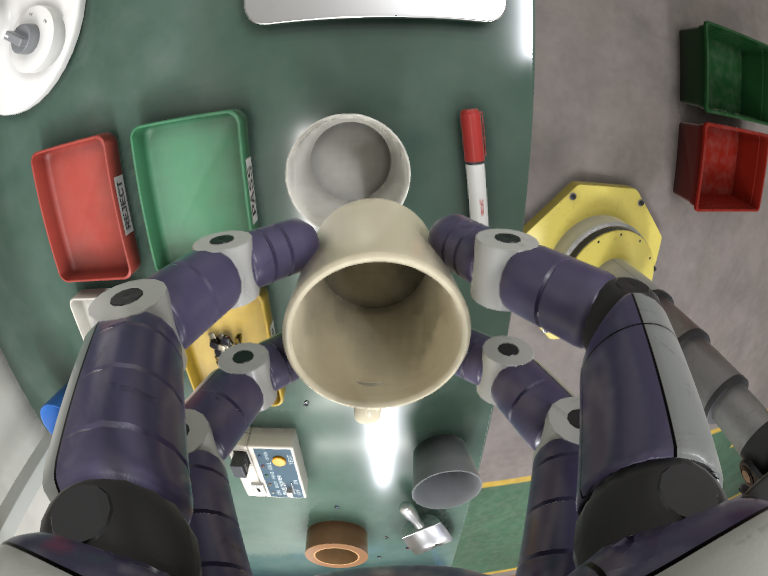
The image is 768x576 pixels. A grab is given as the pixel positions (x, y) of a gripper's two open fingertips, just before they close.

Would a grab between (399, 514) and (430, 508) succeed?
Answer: Yes

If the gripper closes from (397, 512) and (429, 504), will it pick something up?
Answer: Yes

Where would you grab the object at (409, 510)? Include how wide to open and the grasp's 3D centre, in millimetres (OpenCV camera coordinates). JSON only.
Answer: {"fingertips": [[400, 515], [429, 505]], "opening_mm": 53, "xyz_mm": [51, 366, 585]}

